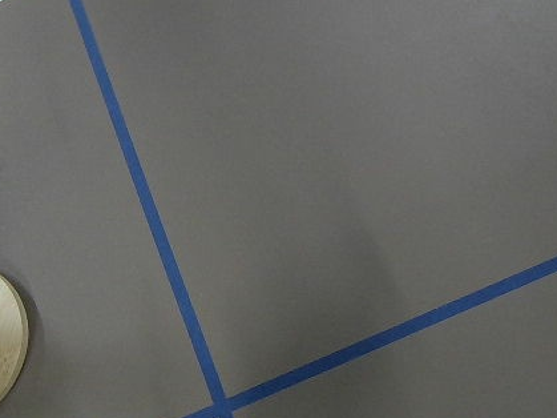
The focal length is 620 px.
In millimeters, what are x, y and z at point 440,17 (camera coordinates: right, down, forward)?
(135, -158, 517)

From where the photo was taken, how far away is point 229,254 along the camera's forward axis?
18.91 inches

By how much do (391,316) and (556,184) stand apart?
0.163 m

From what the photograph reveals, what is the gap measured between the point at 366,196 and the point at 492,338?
142 mm

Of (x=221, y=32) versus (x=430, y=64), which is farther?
(x=221, y=32)

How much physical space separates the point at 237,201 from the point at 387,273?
0.131 meters

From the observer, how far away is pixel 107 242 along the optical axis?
0.496m

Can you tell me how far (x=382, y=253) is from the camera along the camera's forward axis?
1.525ft

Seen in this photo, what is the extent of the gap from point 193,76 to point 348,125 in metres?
0.138

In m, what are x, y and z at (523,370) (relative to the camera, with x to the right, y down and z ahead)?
(0.175, 0.115, 0.426)

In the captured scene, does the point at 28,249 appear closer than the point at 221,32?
Yes

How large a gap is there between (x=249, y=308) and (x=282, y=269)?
38 mm

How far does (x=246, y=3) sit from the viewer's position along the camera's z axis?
54.4cm

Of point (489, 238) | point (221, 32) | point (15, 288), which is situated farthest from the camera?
point (221, 32)

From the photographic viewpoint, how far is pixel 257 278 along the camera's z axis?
18.58 inches

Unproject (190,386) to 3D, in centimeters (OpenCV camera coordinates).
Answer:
(-6.5, 13.1, 45.4)

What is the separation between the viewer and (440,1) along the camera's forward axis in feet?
1.711

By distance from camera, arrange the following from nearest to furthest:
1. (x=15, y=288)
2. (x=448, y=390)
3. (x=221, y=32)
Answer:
(x=448, y=390)
(x=15, y=288)
(x=221, y=32)

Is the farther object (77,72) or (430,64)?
(77,72)

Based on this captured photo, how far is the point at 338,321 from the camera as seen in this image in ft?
1.490

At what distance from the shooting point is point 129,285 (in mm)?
483

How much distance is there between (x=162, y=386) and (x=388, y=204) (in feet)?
0.717

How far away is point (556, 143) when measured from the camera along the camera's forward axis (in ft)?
1.551
